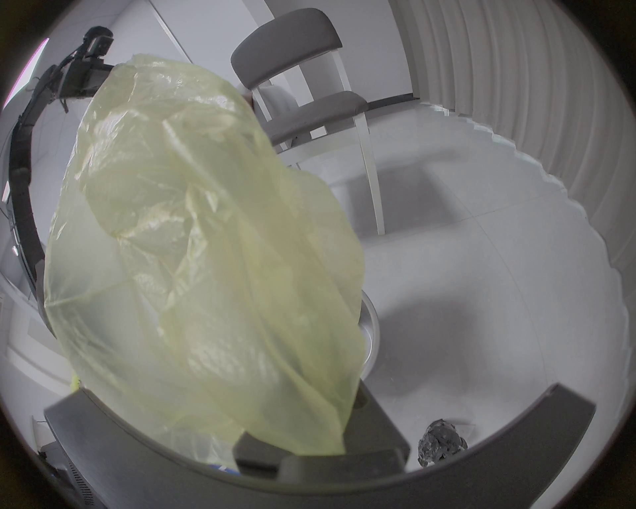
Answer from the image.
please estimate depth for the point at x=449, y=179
618 millimeters
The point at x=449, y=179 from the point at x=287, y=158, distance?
718 millimeters
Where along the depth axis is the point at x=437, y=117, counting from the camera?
989 millimeters
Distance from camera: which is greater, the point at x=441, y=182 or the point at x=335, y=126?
the point at x=441, y=182
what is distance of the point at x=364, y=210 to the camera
708 millimeters
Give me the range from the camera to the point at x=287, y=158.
401 millimeters
